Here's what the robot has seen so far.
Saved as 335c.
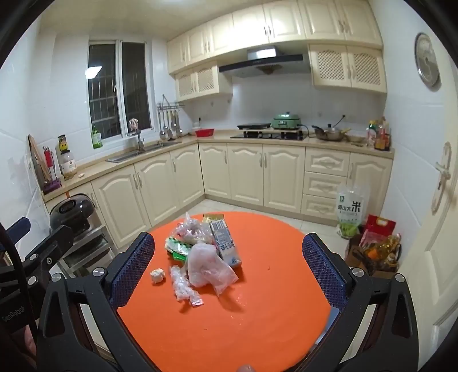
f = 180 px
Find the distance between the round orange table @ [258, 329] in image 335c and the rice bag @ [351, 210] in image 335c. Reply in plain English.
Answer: In the real scene, the round orange table @ [258, 329] in image 335c and the rice bag @ [351, 210] in image 335c are separated by 1.42m, point to point.
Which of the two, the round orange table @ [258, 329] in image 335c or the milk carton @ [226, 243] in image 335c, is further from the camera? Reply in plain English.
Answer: Out of the round orange table @ [258, 329] in image 335c and the milk carton @ [226, 243] in image 335c, the one further from the camera is the milk carton.
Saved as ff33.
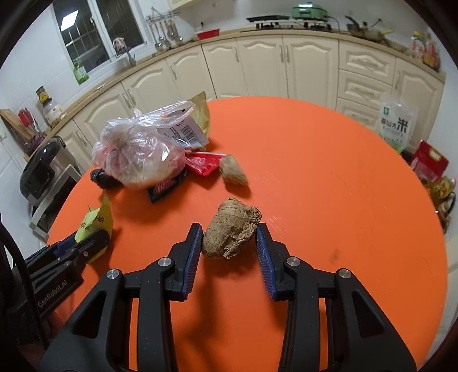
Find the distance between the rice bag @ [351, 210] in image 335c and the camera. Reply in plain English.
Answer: From the lens, the rice bag @ [351, 210] in image 335c is about 1.24m away.
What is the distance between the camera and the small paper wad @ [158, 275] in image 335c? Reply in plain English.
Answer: The distance from the camera to the small paper wad @ [158, 275] in image 335c is 0.36m.
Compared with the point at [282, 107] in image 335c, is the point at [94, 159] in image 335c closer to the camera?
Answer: yes
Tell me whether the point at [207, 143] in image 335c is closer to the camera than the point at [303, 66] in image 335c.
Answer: no
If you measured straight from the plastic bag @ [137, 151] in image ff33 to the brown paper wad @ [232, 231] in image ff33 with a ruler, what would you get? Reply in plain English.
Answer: A string stretched from the plastic bag @ [137, 151] in image ff33 to the brown paper wad @ [232, 231] in image ff33 would measure 0.12m.
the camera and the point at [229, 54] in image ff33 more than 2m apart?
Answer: no
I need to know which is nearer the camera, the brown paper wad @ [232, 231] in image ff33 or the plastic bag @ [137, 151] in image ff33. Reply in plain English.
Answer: Weighing the brown paper wad @ [232, 231] in image ff33 against the plastic bag @ [137, 151] in image ff33 for camera distance, the nearer is the brown paper wad.
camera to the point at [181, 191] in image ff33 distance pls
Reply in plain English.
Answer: The estimated depth of the point at [181, 191] in image ff33 from the camera is 0.18m.
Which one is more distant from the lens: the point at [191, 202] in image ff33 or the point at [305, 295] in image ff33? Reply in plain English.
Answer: In terms of distance to the camera, between the point at [191, 202] in image ff33 and the point at [305, 295] in image ff33 the larger belongs to the point at [191, 202] in image ff33.
